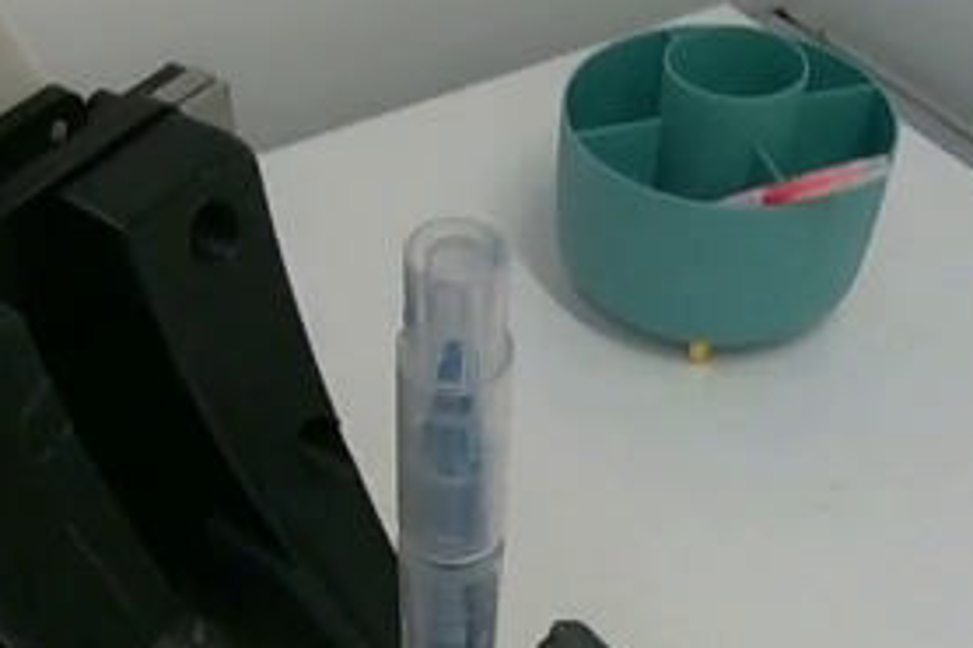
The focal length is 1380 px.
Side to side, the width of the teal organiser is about 14 cm.
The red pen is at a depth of 56 cm.
